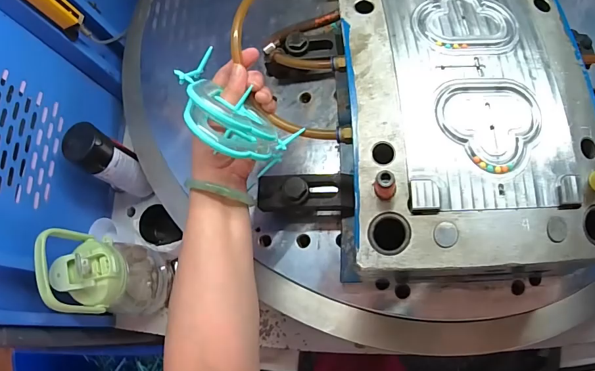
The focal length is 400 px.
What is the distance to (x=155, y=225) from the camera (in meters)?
0.64

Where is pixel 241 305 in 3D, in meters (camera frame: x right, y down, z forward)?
(-0.051, 0.115, 0.371)

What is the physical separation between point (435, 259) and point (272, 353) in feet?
1.44

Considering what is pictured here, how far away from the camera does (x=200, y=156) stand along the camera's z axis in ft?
1.31

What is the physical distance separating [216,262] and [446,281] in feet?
0.90

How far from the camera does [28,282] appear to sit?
43.8cm

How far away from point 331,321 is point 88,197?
0.48m

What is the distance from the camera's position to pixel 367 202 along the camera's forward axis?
32.7cm

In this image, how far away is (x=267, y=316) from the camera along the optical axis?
593 mm

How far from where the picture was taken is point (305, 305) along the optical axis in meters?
0.48

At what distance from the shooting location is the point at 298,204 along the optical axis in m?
0.47

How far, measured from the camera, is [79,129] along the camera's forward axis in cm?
51.6

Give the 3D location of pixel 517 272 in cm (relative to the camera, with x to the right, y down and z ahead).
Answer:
(27.7, 9.9, 43.7)

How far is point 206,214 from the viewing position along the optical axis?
38.9 cm

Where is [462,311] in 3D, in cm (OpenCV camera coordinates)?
(20.9, 14.9, 45.0)
